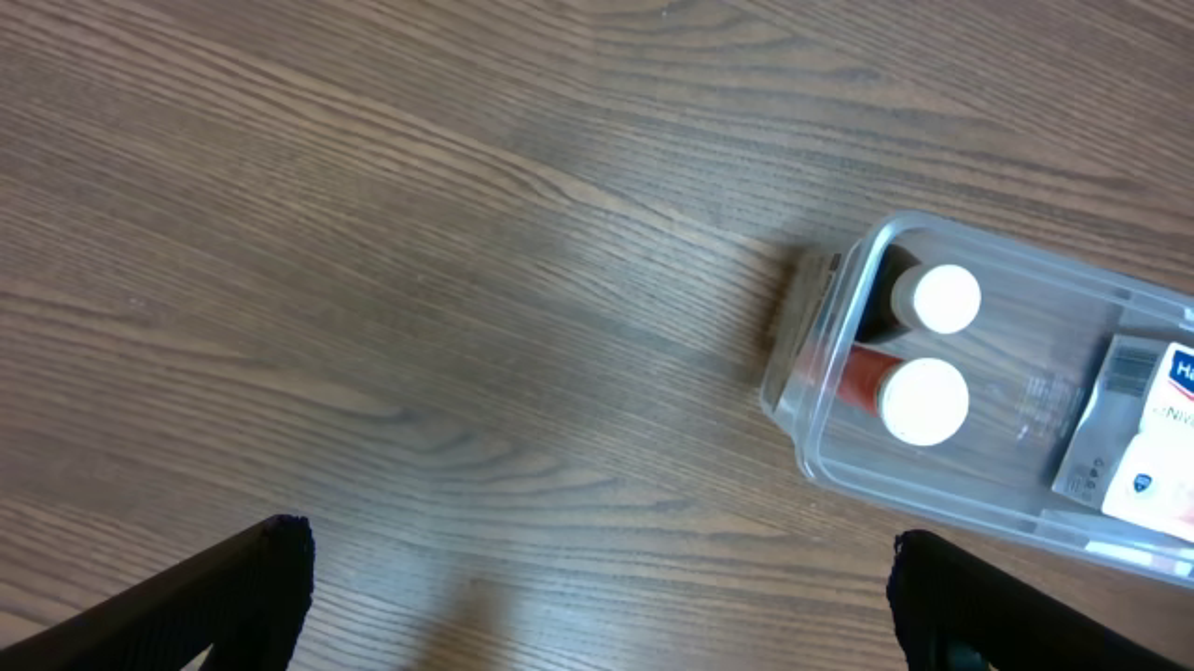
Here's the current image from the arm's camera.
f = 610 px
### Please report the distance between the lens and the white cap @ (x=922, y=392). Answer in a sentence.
In this image, the depth of the white cap @ (x=922, y=392) is roughly 23.1 centimeters.

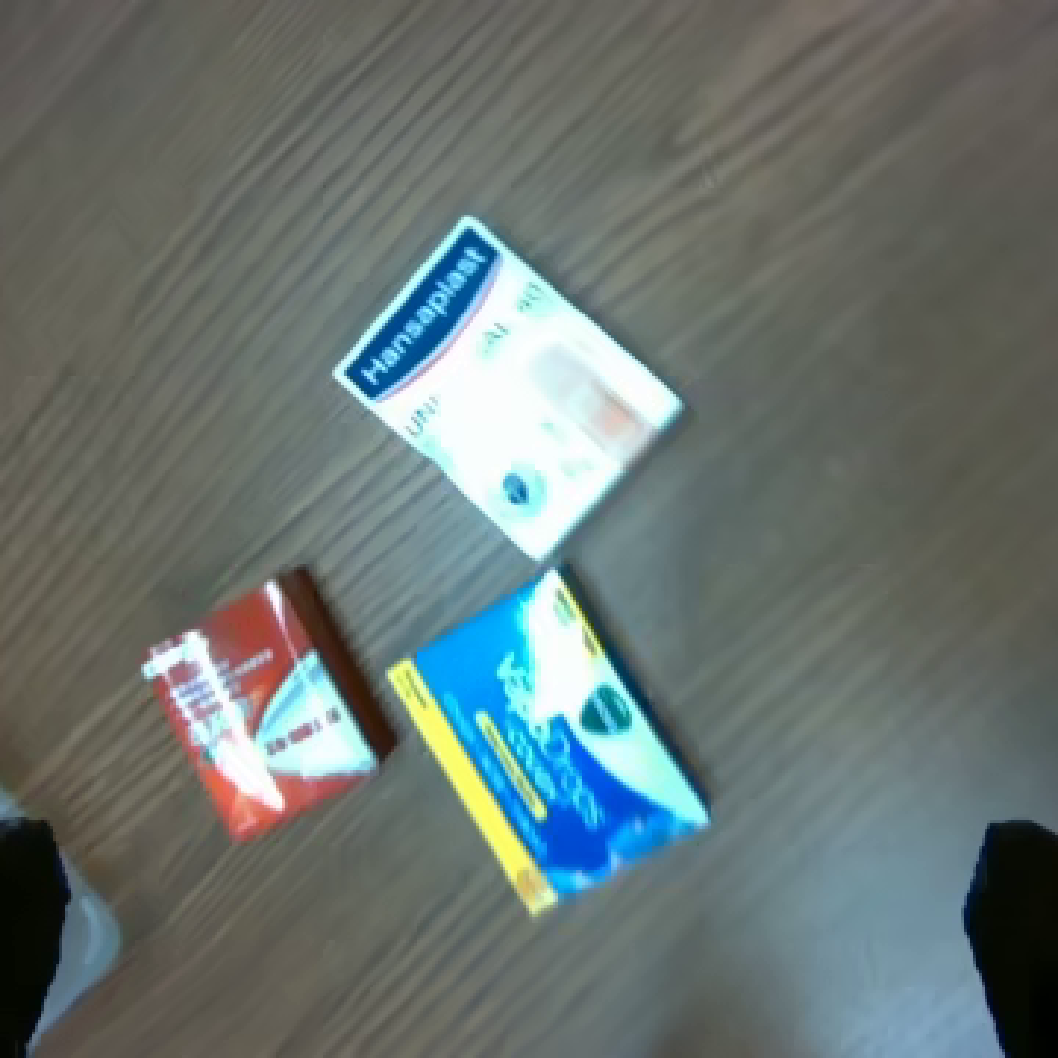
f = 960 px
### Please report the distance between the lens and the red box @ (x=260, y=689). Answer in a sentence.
In this image, the depth of the red box @ (x=260, y=689) is roughly 38.4 centimeters.

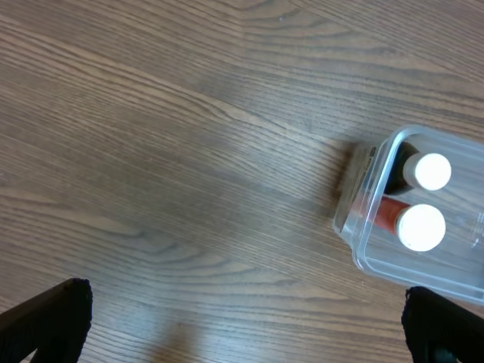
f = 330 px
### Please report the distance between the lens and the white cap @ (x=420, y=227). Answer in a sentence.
In this image, the depth of the white cap @ (x=420, y=227) is roughly 23.0 centimeters.

